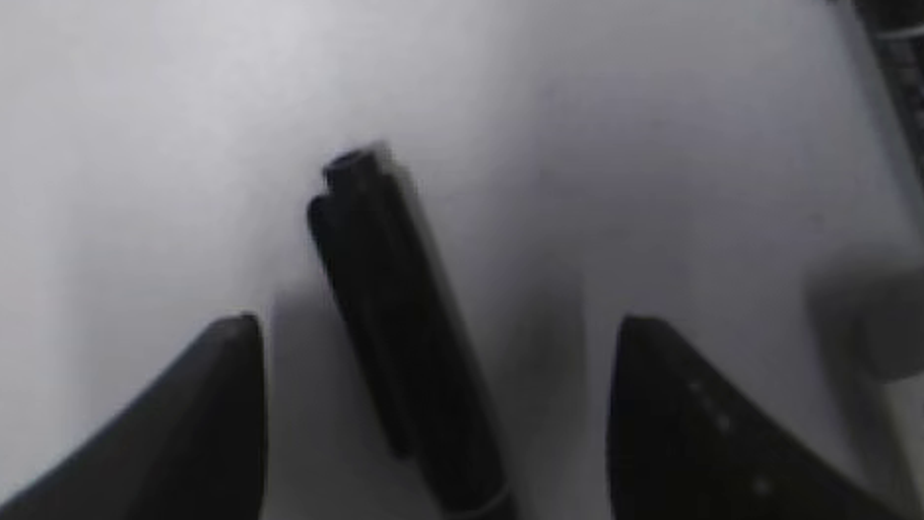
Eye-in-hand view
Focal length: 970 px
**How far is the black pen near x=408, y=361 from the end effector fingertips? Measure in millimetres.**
It measures 8 mm.

